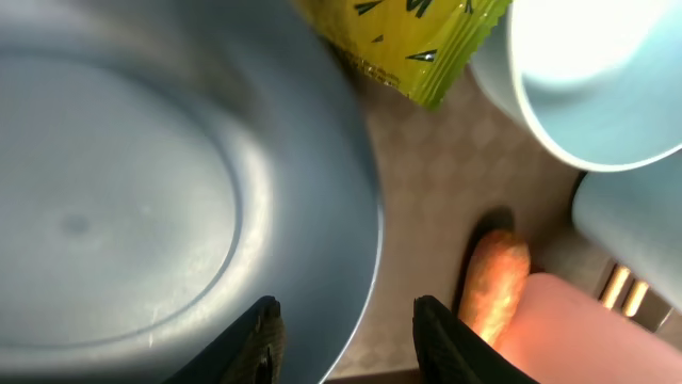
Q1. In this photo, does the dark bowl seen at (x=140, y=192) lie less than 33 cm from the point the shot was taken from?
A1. yes

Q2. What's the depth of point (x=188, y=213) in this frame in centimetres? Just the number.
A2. 14.3

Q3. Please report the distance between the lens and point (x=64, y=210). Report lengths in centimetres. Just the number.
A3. 12.7

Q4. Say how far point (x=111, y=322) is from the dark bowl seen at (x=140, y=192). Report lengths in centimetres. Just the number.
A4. 6.5

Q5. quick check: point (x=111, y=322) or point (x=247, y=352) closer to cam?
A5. point (x=247, y=352)

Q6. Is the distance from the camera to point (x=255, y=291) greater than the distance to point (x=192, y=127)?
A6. yes

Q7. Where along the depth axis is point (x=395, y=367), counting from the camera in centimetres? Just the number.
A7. 21.7

